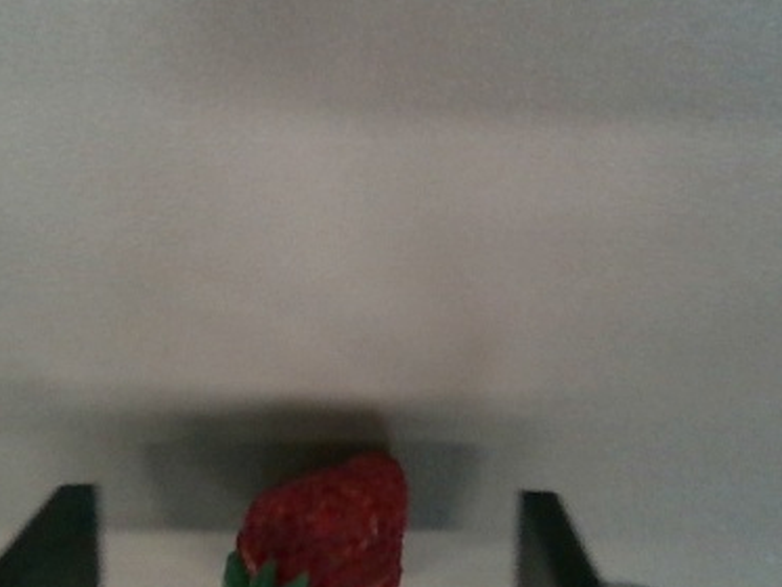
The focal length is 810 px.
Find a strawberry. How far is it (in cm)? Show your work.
Location: (313, 567)
Edge pixels: (233, 551), (400, 566)
Size in the image = √((400 - 233)² + (566 - 551)²) = 168 px
Physical size ≈ 3.0 cm
Depth = focal length × physical size / size in the image = 810 × 3.0 / 168 = 14.5 cm
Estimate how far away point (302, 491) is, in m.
0.148
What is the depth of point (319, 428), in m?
0.157
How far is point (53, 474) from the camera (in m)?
0.160
